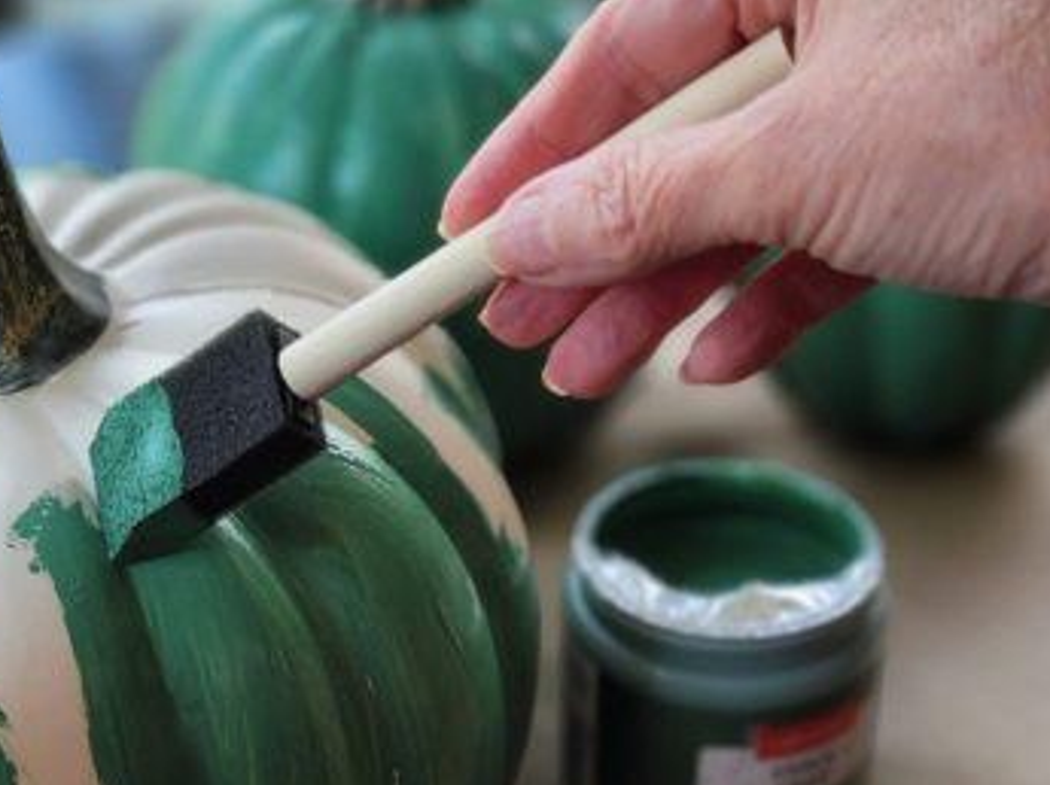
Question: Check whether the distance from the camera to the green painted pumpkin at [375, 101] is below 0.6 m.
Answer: No.

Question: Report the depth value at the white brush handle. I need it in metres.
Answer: 0.542

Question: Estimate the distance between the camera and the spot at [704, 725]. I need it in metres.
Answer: 0.610

